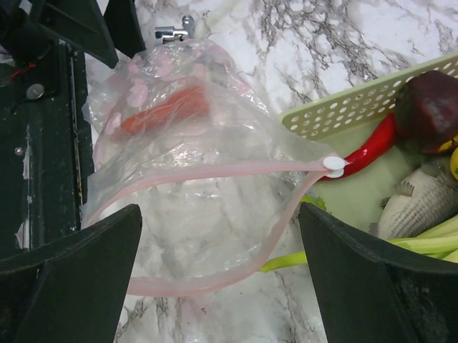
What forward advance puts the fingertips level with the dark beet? 5.6 inches
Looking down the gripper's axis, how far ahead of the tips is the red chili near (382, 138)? 6.1 inches
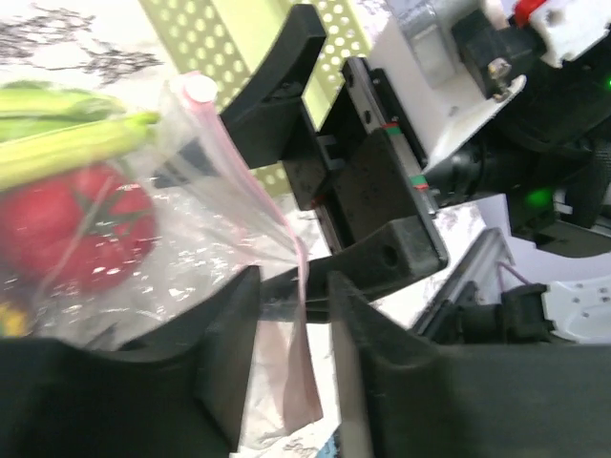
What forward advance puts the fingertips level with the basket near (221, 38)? 8.5 inches
